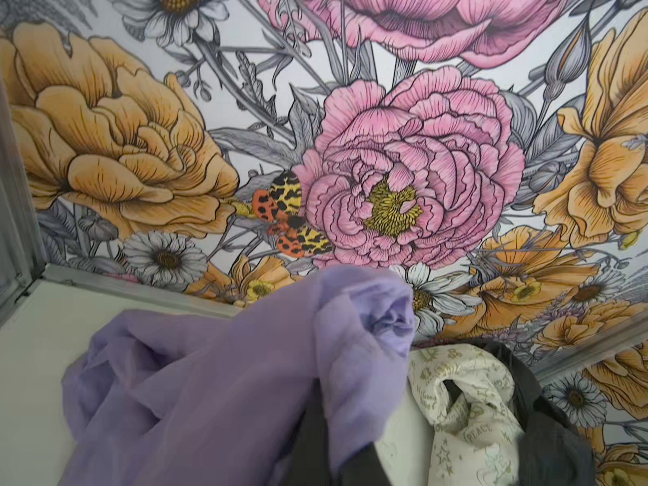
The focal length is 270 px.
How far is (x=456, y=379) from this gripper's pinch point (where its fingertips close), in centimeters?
57.0

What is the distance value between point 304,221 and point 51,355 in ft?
1.23

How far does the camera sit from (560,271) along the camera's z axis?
0.52 metres

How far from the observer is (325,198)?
1.314 feet

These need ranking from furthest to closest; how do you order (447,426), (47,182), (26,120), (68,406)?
(447,426), (47,182), (68,406), (26,120)

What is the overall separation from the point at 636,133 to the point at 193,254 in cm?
66.9

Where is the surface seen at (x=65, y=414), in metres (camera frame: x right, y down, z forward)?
(-0.310, 0.193, 0.348)

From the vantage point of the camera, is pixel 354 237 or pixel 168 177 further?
pixel 354 237

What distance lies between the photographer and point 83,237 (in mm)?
439

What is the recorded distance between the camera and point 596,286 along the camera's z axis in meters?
0.55

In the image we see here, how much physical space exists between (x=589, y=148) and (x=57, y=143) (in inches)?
27.14

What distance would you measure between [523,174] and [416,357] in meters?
0.39

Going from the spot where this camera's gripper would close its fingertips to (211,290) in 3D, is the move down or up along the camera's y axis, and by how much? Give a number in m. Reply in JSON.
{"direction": "down", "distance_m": 0.034}

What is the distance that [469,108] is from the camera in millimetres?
322

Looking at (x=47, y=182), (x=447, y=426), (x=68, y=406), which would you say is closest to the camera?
(x=68, y=406)

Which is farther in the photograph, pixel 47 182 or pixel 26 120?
pixel 47 182

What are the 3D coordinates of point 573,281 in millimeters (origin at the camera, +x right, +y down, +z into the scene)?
(514, 74, 541)

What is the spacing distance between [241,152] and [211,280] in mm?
253

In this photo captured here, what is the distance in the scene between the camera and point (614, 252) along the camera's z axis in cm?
48.8

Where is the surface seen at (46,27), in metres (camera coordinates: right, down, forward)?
(-0.266, -0.194, 0.267)

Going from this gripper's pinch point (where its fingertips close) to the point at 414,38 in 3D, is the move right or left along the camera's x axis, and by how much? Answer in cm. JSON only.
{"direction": "right", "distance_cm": 9.2}

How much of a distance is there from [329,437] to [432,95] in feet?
1.13

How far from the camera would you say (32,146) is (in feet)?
1.13

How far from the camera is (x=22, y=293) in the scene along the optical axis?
1.397ft

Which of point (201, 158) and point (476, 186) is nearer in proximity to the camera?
point (201, 158)

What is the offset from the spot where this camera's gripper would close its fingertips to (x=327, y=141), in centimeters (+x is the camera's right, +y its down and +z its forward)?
(0.2, -16.9, 25.0)

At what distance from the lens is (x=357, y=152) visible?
1.165 ft
